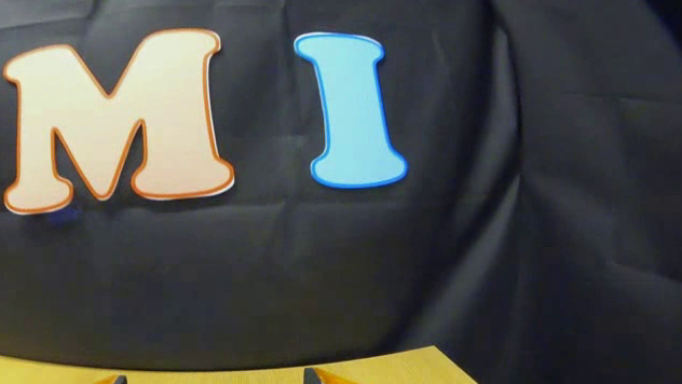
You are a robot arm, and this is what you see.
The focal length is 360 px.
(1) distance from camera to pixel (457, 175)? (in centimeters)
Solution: 66.7 centimeters
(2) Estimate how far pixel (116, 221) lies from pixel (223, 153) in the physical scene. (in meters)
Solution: 0.193 meters
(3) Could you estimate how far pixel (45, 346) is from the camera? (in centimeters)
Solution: 35.3 centimeters
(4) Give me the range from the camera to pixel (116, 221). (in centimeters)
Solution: 40.2 centimeters
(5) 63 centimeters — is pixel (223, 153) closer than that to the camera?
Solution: Yes
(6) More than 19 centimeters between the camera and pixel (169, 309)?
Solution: Yes
